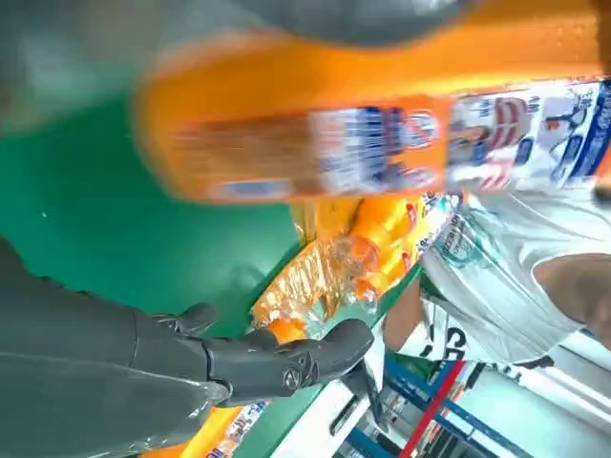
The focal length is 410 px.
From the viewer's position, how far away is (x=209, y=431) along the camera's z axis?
0.405 m

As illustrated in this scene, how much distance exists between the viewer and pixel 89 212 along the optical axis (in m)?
0.253

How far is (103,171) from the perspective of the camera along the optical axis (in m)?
0.248

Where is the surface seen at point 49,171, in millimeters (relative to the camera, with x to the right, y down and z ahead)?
(-146, -33, 221)

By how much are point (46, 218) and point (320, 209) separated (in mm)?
311

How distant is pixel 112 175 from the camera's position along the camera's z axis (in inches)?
10.01

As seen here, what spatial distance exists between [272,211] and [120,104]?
0.668 feet

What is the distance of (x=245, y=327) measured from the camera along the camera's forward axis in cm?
48.2

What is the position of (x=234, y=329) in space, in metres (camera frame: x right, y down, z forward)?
(-0.082, 0.115, 0.466)

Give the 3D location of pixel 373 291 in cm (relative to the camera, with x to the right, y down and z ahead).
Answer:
(10.0, 9.3, 62.5)

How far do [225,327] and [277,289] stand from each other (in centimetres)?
7.7

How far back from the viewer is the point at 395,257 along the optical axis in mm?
606

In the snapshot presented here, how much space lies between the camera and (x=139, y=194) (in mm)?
279

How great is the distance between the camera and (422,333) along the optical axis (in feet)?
3.433

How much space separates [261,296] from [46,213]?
0.275 m

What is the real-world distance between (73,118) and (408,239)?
1.553ft

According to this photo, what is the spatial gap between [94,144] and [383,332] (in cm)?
88.6

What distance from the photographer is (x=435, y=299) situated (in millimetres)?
1040
